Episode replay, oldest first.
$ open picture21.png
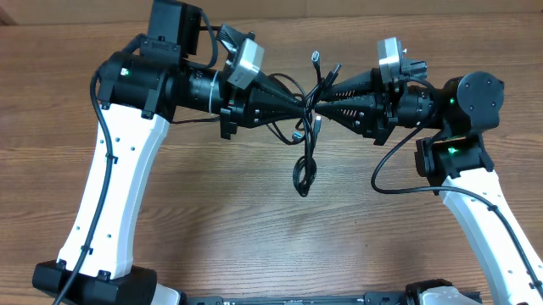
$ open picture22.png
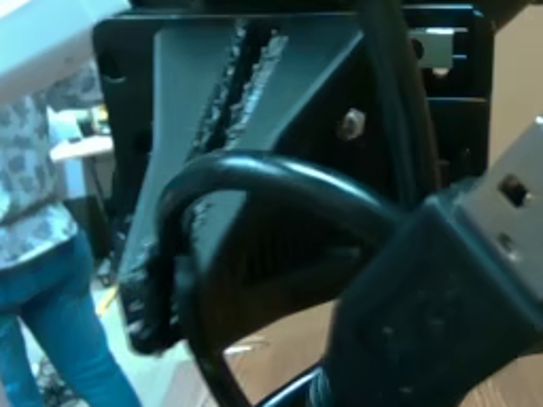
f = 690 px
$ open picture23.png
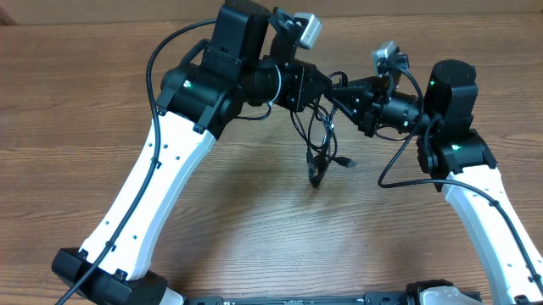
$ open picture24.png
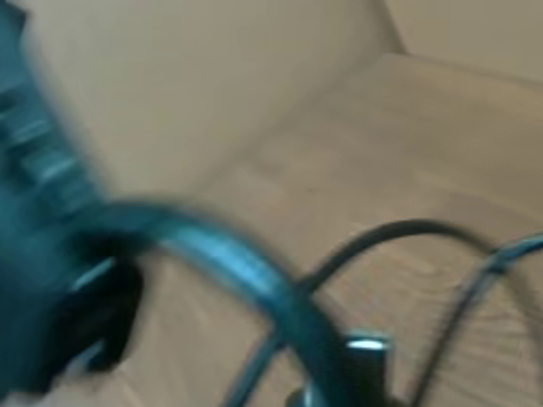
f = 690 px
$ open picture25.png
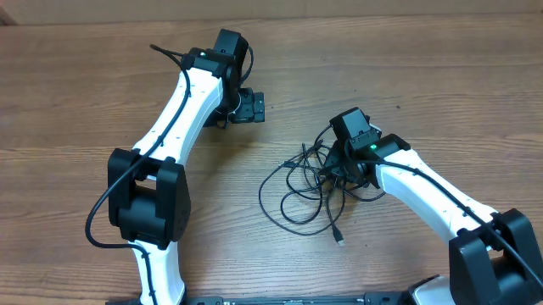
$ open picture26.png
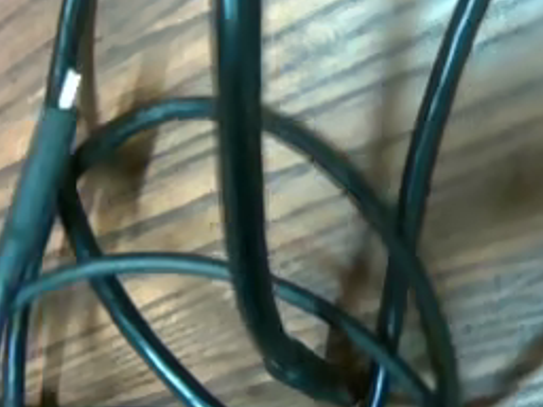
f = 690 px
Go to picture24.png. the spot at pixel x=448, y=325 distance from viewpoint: 53.7 centimeters
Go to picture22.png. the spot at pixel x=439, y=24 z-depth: 16.8 centimeters
